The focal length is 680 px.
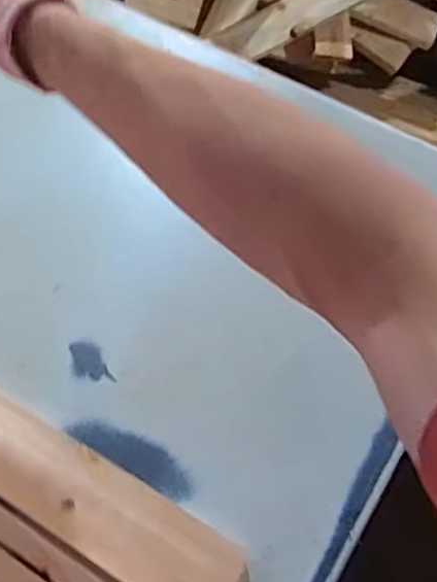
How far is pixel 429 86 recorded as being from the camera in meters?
1.373

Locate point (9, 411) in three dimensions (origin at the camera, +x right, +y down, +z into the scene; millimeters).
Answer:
(-182, 104, 590)

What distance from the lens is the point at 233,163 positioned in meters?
0.325

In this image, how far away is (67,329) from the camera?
643 mm

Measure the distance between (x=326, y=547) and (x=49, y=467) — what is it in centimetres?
22.2

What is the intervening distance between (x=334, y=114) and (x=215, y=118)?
19.28 inches

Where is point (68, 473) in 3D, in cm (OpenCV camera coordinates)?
(-12.3, 14.6, 56.3)

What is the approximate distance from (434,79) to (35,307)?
102.2 centimetres

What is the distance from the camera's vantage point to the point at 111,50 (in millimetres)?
343

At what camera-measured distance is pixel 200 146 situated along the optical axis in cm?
32.9

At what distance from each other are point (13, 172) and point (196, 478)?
13.83 inches

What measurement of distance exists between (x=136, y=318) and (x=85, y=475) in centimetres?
15.6

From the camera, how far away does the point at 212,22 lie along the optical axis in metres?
1.089

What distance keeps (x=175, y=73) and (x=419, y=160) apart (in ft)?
1.568

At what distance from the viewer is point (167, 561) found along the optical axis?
54.7 cm

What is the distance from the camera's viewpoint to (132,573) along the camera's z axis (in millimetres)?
540

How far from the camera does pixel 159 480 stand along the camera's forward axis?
58.3cm

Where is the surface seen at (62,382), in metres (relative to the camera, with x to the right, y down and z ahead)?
(-0.142, 0.082, 0.619)
